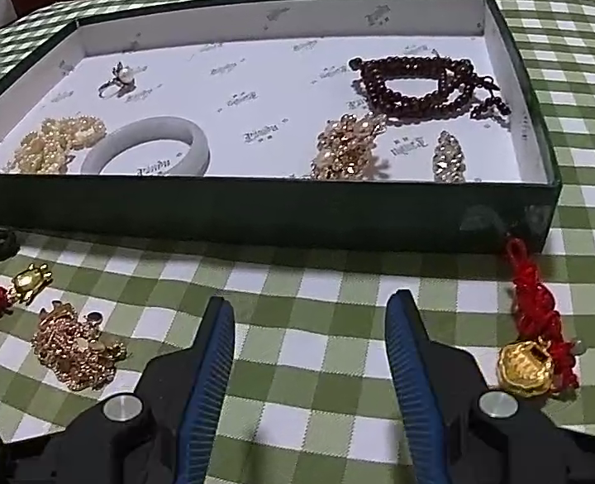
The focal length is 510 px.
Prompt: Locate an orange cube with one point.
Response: I don't see any orange cube in this image.

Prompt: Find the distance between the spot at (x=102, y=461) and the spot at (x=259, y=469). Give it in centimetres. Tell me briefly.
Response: approx 8.3 cm

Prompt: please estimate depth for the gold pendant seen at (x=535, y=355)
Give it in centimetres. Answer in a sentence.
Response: The depth is 14.5 cm.

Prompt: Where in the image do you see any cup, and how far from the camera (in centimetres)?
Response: I don't see the cup anywhere in the frame.

